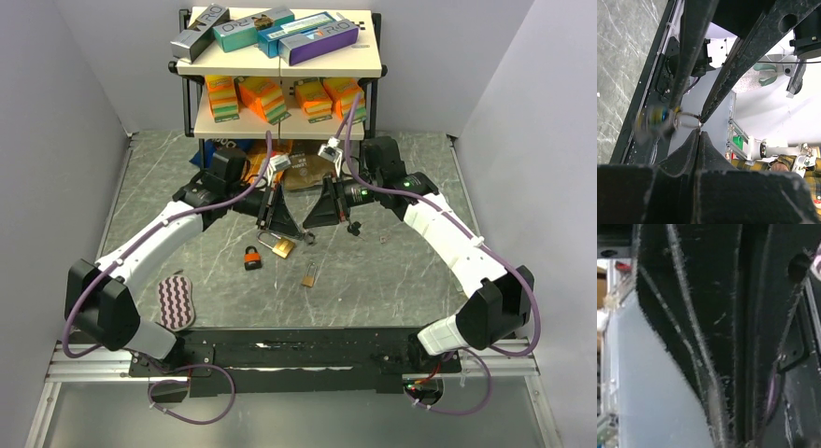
From the look of it, the spot at pixel (787, 316) is 14 centimetres from the camera.
The camera is separated from the spot at pixel (773, 303) by 14 centimetres.
Comparing the spot at pixel (695, 370) with the spot at pixel (598, 299), the nearer to the camera is the spot at pixel (695, 370).
In camera coordinates, the spot at pixel (623, 293) has a depth of 106 centimetres.
The estimated distance from the spot at pixel (773, 303) to the spot at pixel (623, 293) is 95 centimetres.
